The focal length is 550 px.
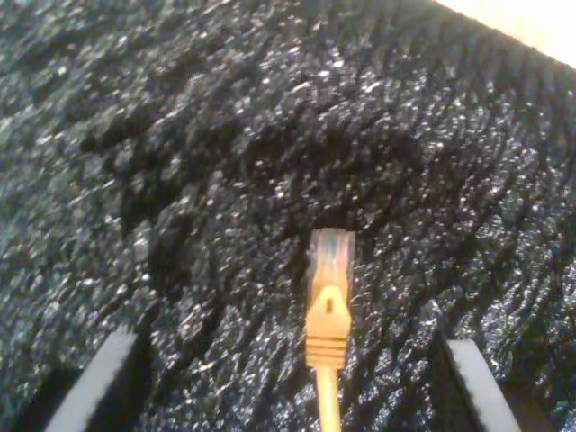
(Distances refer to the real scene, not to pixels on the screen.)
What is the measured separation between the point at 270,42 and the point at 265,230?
50 mm

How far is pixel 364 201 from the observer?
152 millimetres

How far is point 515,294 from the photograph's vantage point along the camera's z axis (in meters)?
0.164

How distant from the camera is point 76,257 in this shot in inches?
6.13

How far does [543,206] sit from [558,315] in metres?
0.036

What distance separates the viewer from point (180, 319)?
0.163m

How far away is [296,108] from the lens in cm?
14.4

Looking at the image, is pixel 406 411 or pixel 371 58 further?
pixel 406 411

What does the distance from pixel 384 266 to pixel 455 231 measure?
0.022 m

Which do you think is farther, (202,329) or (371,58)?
(202,329)

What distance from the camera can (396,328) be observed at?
0.548 ft

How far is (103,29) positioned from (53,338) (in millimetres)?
91

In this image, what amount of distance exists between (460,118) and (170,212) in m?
0.082

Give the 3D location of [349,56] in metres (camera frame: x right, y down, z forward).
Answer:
(0.014, -0.041, 0.142)

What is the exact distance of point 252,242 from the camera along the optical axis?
0.155 m

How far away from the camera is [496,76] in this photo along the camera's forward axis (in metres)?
0.146

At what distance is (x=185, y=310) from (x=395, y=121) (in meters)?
0.081

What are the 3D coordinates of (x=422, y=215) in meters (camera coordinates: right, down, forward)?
(0.036, 0.001, 0.154)

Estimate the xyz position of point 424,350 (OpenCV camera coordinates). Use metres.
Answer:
(0.040, 0.042, 0.170)

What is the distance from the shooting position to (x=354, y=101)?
145mm

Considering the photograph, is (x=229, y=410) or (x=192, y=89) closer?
(x=192, y=89)
